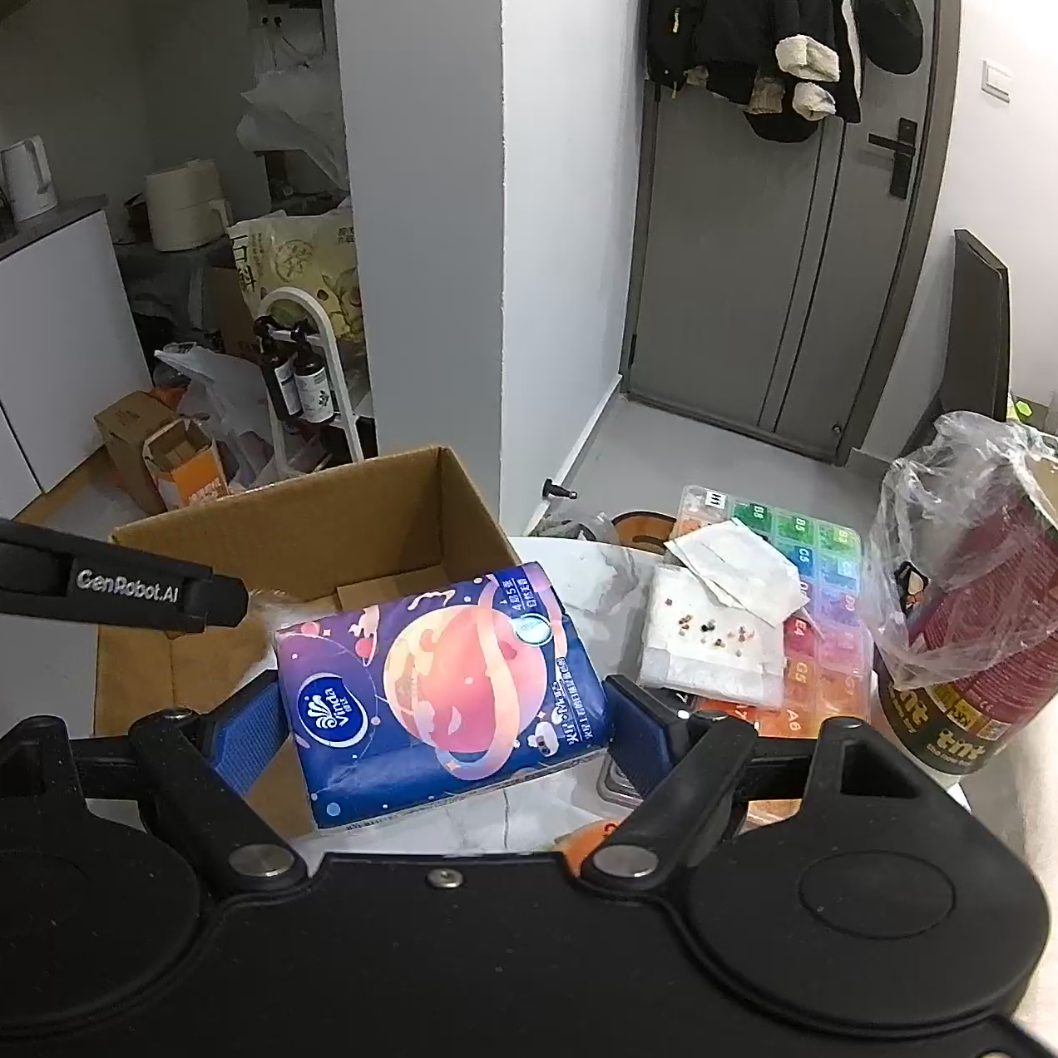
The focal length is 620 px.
Question: I want to know how far the cardboard box at (309, 536) is from the camera. Report lengths in inches. Roughly is fine. Leave out the unit.
Answer: 14

